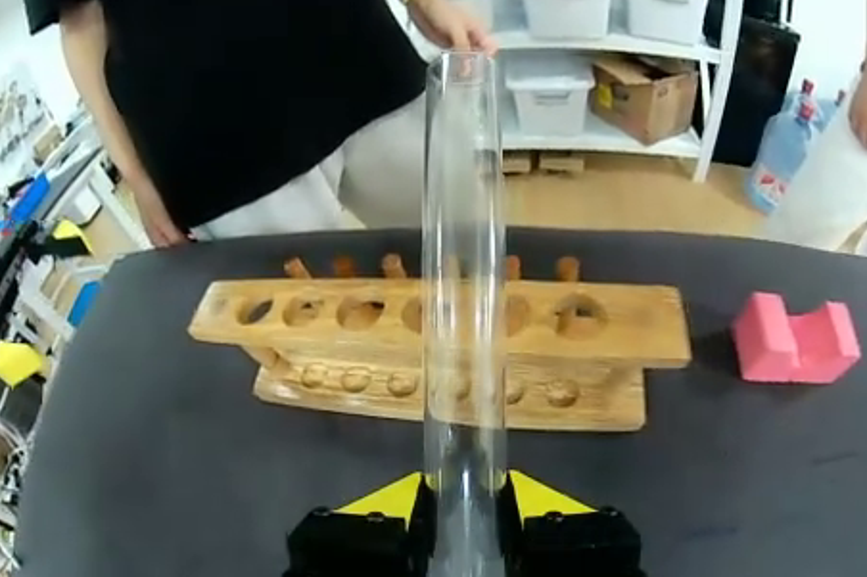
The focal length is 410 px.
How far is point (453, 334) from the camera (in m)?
0.101
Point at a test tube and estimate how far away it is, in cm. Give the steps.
Position in the image: (465, 267)
Opposite edges: (424, 379), (503, 379)
Apparent size = 503 - 424 = 79 px
Real size ~ 2.0 cm
Distance = focal length * real size / apparent size = 410 * 2.0 / 79 = 10.4 cm
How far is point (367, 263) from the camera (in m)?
0.299
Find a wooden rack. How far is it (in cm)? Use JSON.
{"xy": [628, 330], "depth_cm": 14.8}
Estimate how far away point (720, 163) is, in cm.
145.5
